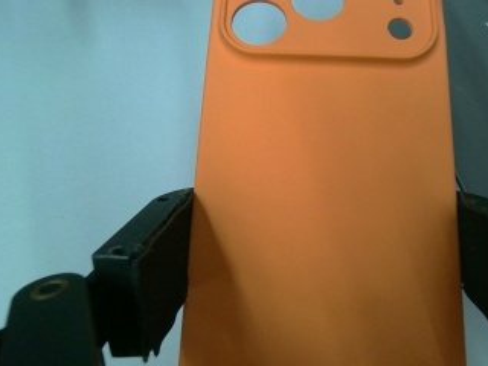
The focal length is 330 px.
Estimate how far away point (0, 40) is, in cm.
17.9
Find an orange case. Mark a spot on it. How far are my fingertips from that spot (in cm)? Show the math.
Where the fingertips would meet: at (315, 202), depth ≈ 11.2 cm
Orange case: at (324, 270), depth ≈ 8.5 cm
Ahead = object depth - fingertip depth = 8.5 - 11.2 = -2.7 cm
Right of the fingertips ≈ 0.0 cm
Down from the fingertips ≈ 1.6 cm
Total distance = √(ahead² + right² + down²) = √((-2.7)² + 0.0² + 1.6²) = 3.1 cm
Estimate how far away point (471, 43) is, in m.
0.175
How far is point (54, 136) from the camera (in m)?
0.165
